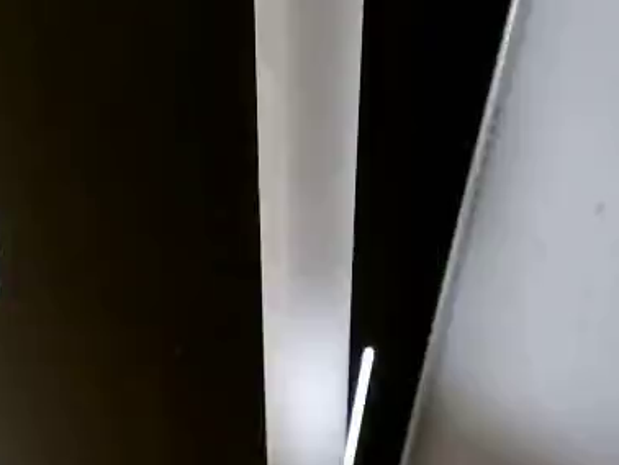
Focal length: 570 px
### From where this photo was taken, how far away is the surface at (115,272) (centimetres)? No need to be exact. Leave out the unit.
13

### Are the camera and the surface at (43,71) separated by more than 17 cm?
no

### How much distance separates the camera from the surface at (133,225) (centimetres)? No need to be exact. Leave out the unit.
13

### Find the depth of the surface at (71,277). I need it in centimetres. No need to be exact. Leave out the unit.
15

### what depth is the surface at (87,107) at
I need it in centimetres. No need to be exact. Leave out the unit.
13

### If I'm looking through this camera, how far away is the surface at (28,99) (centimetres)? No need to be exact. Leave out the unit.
14

